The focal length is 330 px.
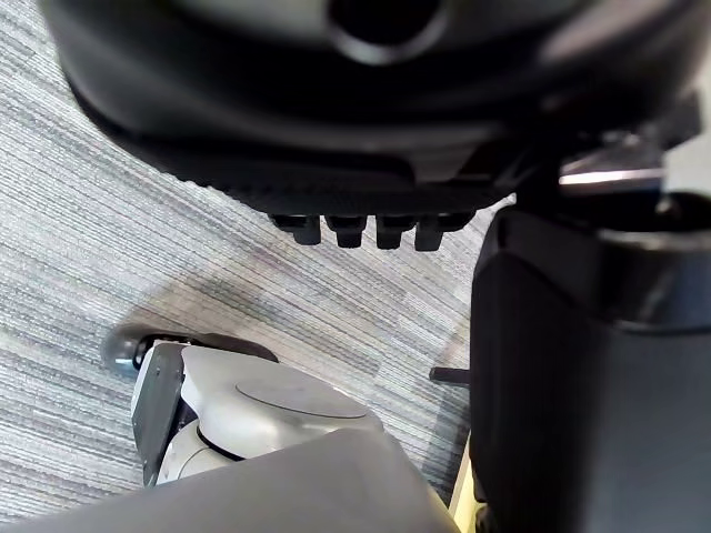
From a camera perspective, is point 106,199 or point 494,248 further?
point 106,199

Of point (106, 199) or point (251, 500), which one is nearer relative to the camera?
point (251, 500)

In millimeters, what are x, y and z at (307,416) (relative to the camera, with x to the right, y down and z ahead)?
(-29, 62, 154)

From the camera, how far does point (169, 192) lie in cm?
39.3

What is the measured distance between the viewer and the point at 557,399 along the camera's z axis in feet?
0.144

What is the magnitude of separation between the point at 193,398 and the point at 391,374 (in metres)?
0.367

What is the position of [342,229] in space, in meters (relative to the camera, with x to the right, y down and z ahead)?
(-0.009, -0.018, 0.110)

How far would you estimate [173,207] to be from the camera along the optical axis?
0.394 m

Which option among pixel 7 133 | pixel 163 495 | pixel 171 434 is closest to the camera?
pixel 163 495

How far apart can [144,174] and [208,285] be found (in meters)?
0.145

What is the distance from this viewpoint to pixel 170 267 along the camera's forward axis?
38.9cm

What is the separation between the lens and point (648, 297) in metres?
0.038

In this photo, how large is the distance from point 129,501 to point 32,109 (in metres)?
0.470

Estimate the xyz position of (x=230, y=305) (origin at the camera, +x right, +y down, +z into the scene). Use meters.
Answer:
(-0.174, 0.027, 0.414)

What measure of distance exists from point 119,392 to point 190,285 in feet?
0.445

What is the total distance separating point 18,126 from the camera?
0.335 meters

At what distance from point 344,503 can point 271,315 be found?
0.377 metres

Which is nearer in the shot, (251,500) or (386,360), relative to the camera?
(251,500)

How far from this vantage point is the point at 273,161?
54 mm

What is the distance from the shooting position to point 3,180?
0.329 meters

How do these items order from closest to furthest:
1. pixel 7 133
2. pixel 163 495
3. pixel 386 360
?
1. pixel 163 495
2. pixel 7 133
3. pixel 386 360

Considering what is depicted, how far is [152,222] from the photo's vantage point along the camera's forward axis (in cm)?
38.4

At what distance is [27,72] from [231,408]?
0.452 m
